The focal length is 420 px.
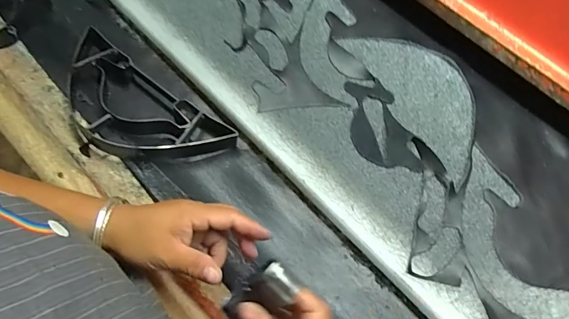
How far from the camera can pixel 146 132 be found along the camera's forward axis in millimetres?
546

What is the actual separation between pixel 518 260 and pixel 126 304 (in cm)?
43.1

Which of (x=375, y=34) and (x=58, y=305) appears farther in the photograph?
(x=375, y=34)

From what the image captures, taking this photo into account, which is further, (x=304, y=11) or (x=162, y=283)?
(x=304, y=11)

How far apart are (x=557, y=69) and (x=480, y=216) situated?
200mm

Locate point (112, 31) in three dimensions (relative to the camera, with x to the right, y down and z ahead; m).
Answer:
(-0.260, -0.195, 0.630)

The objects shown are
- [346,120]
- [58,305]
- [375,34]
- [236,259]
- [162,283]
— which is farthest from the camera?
[375,34]

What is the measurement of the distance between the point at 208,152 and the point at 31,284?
329 mm

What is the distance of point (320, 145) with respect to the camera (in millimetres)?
532

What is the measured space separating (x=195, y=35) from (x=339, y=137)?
0.248m

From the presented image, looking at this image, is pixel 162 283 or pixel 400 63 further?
pixel 400 63

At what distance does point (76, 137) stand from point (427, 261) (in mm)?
462

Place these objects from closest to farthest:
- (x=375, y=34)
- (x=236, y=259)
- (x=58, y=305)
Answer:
1. (x=58, y=305)
2. (x=236, y=259)
3. (x=375, y=34)

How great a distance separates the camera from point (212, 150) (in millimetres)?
551

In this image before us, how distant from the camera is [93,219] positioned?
0.370 metres

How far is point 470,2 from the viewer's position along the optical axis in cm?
53.9

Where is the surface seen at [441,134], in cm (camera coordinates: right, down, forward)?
(20.6, -3.3, 54.6)

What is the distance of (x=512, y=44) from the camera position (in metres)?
0.517

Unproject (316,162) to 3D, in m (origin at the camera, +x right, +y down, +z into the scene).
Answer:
(0.040, 0.003, 0.520)

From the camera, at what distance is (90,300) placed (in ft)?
0.879

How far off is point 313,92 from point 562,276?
0.371m

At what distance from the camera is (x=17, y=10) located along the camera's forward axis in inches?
23.68

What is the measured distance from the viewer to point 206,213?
1.254 ft
